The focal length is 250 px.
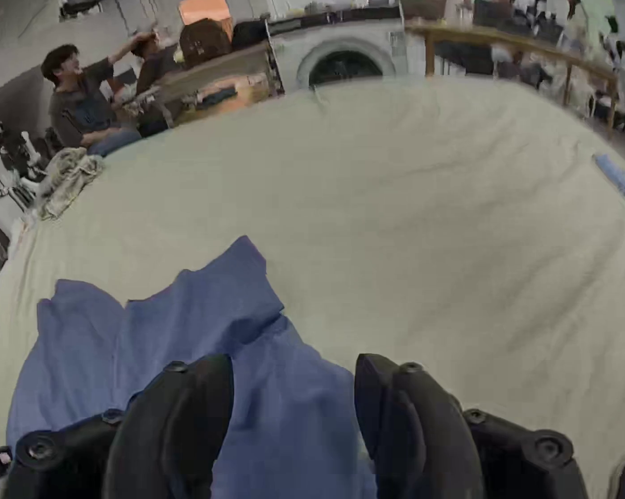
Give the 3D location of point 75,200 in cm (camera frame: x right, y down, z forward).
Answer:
(-75.7, -15.8, 56.3)

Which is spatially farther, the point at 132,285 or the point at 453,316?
the point at 132,285

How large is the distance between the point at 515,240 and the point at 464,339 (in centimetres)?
12.4

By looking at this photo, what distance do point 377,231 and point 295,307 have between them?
11.0cm

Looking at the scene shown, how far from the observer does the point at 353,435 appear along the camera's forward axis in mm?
130

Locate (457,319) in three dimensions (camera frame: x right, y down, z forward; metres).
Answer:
(0.114, 0.054, 0.173)

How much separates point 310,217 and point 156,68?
5.139 feet

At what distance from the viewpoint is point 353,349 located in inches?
6.99

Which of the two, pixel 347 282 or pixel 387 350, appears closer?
pixel 387 350

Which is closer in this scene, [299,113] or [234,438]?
[234,438]

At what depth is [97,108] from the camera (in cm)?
103.4

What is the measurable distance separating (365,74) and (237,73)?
65.2cm

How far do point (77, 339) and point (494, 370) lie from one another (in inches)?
16.95

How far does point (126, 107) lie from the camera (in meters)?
1.04

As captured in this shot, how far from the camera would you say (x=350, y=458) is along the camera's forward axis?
121mm

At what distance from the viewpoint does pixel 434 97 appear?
0.48m

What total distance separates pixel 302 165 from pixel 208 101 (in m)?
1.66

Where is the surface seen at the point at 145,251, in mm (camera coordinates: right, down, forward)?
(-233, 3, 304)

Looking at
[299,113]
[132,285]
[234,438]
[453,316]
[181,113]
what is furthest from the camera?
[181,113]

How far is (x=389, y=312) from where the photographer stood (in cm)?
19.1

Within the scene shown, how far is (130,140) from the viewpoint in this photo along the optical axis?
1074mm

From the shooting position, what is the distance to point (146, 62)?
97.8 centimetres

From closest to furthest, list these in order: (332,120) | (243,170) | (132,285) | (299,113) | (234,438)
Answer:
(234,438)
(132,285)
(243,170)
(332,120)
(299,113)
